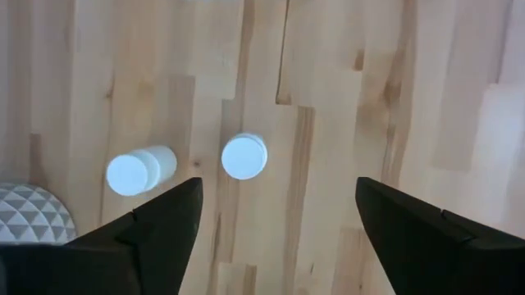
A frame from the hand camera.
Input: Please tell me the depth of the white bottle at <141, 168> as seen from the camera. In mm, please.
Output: Roughly 222 mm.
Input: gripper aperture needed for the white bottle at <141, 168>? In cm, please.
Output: Roughly 3.7 cm.
